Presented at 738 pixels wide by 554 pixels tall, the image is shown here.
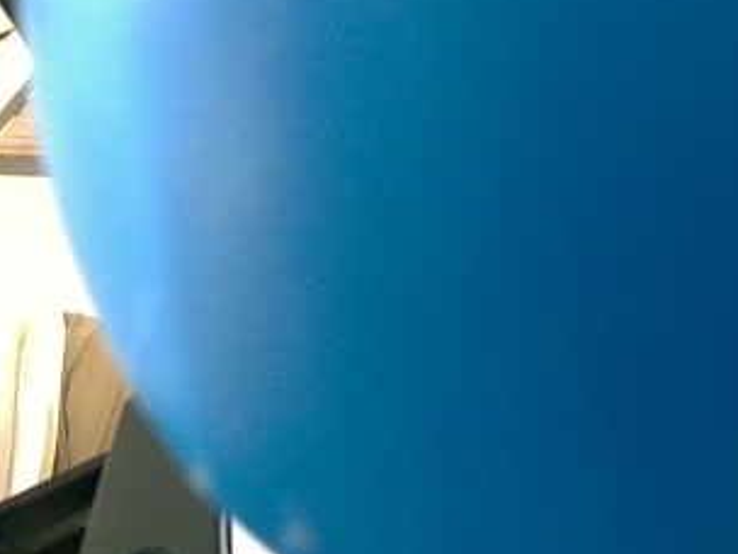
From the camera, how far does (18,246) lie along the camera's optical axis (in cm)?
116.2

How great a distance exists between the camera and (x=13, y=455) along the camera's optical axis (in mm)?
356

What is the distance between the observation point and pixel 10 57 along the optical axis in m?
1.640

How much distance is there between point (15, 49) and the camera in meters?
1.663

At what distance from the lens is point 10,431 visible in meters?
0.355

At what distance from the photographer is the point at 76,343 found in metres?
0.428

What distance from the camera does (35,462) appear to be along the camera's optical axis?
365 millimetres

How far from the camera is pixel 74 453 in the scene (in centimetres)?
39.3

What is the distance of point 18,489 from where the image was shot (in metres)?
0.350

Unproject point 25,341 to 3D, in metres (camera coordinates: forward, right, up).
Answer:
(0.406, -0.257, -0.048)

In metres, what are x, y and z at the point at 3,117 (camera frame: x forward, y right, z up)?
(1.469, -0.993, 0.433)

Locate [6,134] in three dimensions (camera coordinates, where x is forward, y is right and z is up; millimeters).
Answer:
(1425, -957, 375)
